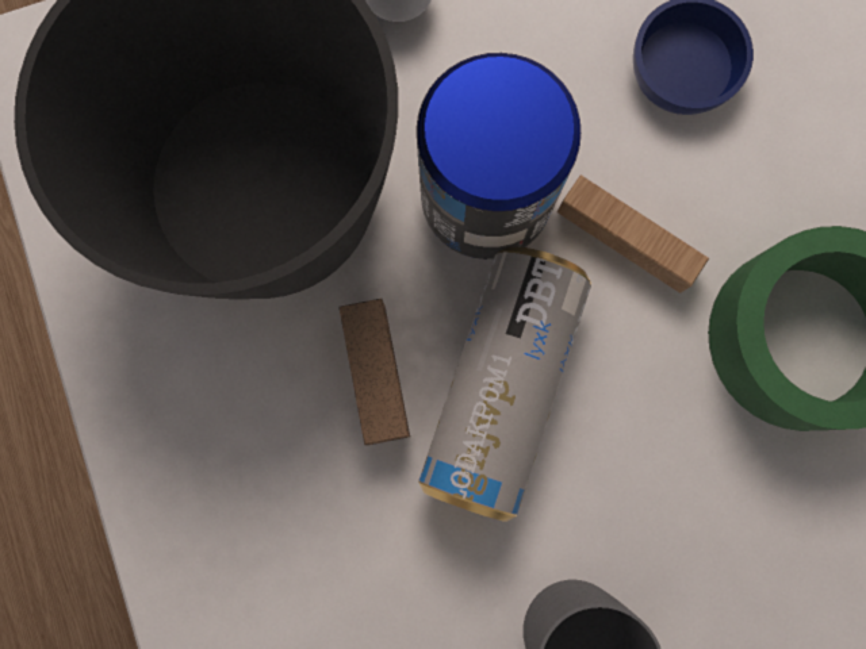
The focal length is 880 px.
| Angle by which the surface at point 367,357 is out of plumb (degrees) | 90 |
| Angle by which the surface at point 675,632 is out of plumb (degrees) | 90 |
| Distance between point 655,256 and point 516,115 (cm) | 13 |
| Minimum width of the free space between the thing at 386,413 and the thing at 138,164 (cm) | 2 |
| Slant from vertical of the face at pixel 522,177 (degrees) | 90 |
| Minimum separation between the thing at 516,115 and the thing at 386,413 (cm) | 5 |
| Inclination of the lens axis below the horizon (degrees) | 82 |
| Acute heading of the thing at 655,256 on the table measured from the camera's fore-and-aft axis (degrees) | 52 |
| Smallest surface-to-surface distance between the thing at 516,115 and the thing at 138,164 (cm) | 1 |
